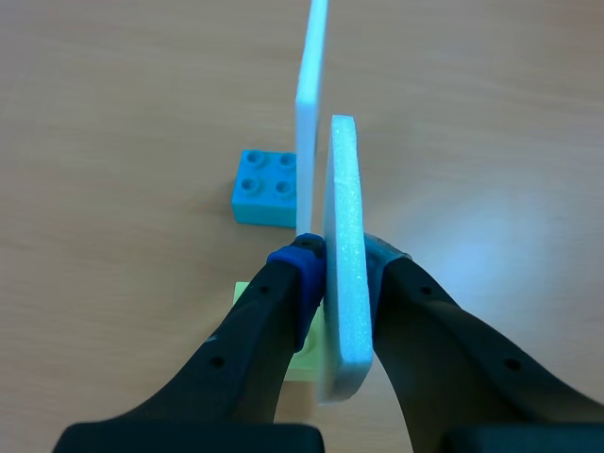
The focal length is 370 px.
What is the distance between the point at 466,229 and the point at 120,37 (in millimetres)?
246

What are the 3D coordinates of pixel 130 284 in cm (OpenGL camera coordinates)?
(-7.7, -2.3, -16.4)

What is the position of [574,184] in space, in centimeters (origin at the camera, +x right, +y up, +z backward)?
(15.1, 2.8, -20.6)

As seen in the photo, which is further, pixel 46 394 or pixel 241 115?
pixel 241 115

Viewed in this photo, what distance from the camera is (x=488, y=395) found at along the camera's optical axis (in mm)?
62

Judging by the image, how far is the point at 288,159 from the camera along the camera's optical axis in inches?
7.05

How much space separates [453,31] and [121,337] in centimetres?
28.4

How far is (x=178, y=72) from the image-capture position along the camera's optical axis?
0.23m

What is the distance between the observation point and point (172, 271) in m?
0.17

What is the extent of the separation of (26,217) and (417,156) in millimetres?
202

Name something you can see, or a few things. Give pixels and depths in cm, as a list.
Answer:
- yellow-green brick (310, 357): 13.4 cm
- blue brick (265, 187): 17.0 cm

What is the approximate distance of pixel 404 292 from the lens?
0.09 m

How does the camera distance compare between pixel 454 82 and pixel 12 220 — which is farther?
pixel 454 82

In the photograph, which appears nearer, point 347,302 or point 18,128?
point 347,302

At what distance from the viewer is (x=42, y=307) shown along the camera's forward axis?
15.8 cm

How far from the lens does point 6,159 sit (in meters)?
0.19

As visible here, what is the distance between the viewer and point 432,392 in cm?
8.1

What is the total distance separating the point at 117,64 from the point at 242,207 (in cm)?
14.3
